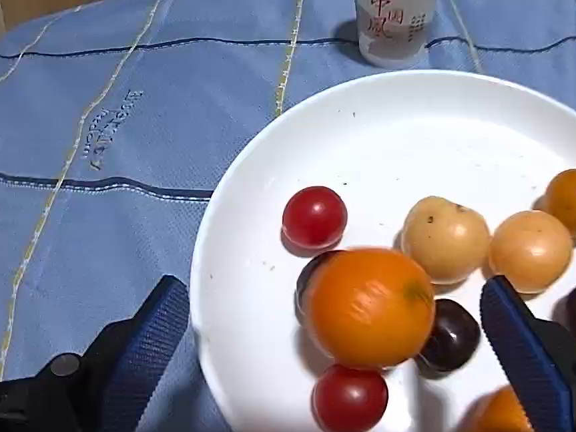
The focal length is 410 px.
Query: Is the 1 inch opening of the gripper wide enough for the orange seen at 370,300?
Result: No
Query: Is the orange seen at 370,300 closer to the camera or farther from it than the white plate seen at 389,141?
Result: Closer
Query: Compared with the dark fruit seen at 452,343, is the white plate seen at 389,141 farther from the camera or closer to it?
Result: Farther
